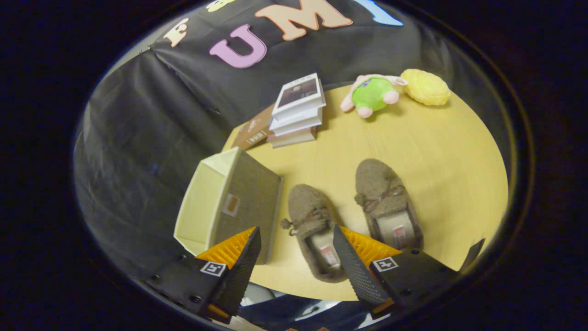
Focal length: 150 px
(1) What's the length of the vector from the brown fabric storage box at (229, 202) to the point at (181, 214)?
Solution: Approximately 22.2cm
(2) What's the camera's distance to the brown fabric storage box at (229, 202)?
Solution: Approximately 24.5cm
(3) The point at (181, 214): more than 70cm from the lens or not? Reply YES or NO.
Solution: NO
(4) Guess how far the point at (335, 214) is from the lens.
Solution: Approximately 28.5cm
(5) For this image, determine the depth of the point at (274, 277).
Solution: Approximately 25.8cm
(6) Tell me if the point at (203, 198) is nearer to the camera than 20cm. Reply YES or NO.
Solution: NO
